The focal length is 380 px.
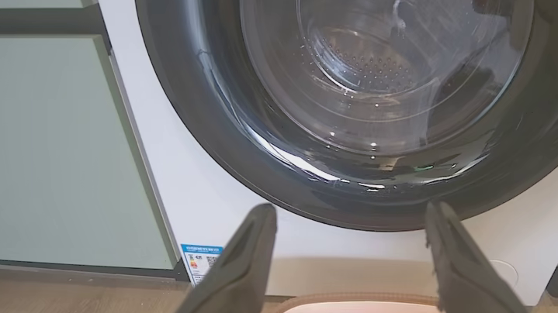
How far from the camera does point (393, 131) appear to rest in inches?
18.63

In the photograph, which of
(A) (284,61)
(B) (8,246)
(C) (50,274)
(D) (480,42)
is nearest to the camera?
(D) (480,42)

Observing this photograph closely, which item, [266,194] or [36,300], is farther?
[36,300]

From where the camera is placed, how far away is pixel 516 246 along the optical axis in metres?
0.52

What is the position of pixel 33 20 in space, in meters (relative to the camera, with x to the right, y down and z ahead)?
(-0.263, -0.148, 0.476)

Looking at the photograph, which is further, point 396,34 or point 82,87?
point 82,87

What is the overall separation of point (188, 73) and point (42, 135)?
251 millimetres

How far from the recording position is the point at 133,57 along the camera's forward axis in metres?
0.48

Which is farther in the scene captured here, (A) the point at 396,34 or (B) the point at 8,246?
(B) the point at 8,246

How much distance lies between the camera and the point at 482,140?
1.347 ft

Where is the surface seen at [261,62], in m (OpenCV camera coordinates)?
(-0.019, -0.110, 0.463)

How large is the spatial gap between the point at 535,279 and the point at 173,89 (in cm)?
59.9

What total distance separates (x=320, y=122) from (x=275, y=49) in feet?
0.34

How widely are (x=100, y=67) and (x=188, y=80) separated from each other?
0.12m

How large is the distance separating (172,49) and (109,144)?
19.5cm

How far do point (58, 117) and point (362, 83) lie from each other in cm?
38.5

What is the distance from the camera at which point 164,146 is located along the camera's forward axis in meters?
0.54

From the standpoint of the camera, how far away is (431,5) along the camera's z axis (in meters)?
0.38

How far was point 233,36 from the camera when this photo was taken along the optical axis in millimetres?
441

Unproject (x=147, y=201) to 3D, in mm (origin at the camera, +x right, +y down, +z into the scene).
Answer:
(-186, 65, 605)

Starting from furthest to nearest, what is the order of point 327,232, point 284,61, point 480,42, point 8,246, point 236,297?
point 8,246 > point 327,232 > point 284,61 > point 480,42 > point 236,297

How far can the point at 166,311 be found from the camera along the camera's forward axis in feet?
2.40

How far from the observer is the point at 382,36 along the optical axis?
418mm
